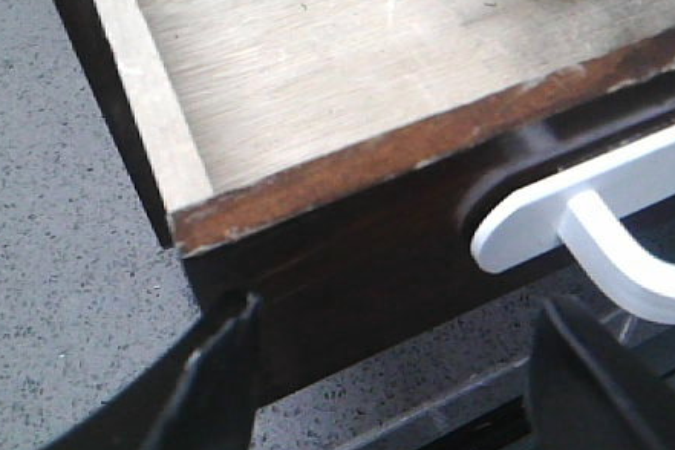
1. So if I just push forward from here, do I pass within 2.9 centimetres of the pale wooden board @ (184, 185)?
No.
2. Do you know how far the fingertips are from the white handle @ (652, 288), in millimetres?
Around 58 millimetres to the white handle @ (652, 288).
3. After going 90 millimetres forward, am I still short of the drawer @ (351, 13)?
Yes.
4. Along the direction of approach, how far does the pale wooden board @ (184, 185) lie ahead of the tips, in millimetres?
37 millimetres from the fingertips.
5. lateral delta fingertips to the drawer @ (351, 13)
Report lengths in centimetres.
Should be 1.4 centimetres to the left.
